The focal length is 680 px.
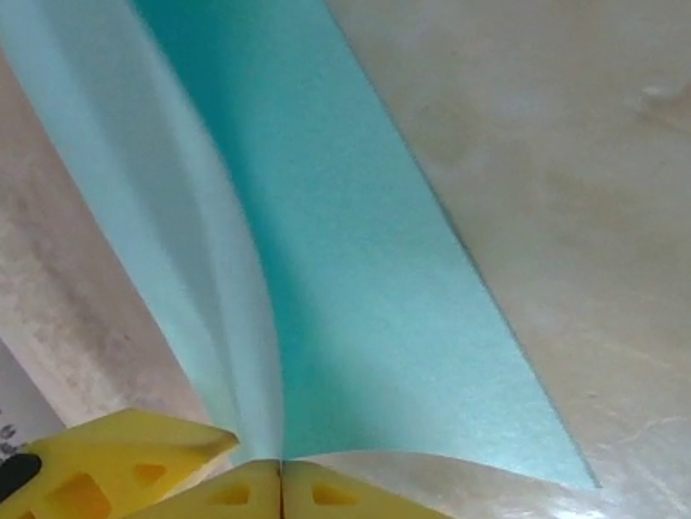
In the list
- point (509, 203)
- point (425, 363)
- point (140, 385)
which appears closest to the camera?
point (509, 203)

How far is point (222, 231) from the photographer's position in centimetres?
14.9

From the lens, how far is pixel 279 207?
0.130 meters

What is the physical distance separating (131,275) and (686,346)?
171 millimetres

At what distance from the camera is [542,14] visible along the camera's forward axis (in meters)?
0.073

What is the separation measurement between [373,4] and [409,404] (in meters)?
0.085

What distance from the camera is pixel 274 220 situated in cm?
13.4

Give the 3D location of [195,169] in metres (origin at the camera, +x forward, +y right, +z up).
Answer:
(0.142, -0.032, 0.019)

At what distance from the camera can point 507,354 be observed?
111mm

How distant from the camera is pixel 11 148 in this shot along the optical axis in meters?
0.229

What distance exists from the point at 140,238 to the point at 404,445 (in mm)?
94

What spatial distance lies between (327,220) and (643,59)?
0.064 metres

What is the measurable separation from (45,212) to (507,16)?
0.710 ft

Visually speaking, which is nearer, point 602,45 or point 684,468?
point 602,45

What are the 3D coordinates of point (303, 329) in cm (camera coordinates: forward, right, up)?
(15.3, -1.0, -1.6)

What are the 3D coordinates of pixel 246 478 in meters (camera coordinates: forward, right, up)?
(0.083, -0.012, -0.027)

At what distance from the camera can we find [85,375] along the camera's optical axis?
397 mm

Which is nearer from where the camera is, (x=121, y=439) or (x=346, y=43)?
(x=346, y=43)

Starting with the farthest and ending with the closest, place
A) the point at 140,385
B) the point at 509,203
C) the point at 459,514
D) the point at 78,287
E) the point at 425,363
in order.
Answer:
the point at 140,385 → the point at 78,287 → the point at 459,514 → the point at 425,363 → the point at 509,203

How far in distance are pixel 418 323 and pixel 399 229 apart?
0.070ft

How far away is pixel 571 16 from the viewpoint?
0.071 m

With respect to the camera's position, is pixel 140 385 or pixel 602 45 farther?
pixel 140 385

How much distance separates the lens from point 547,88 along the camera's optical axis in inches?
3.08
